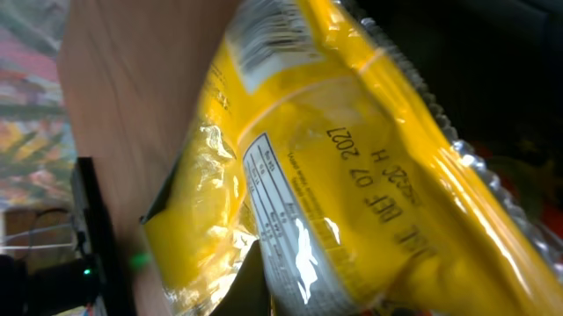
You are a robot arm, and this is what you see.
(1) Is it the spot at 25,59 or the spot at 17,143 that's farther from the camera?
Solution: The spot at 17,143.
(2) The spot at 292,247 closer than 20 cm to the lens? (Y/N)
Solution: Y.
(3) Depth to the spot at 37,162, please.
Solution: 122.4 cm.
(4) From this vantage point, how far off is the spot at 50,71?
Solution: 95.8 cm.
(5) closer to camera: the spot at 84,69 or the spot at 44,123?
Solution: The spot at 84,69.
(6) Between the spot at 37,162 and the spot at 292,247, what's the distance?
Solution: 156.6 cm.
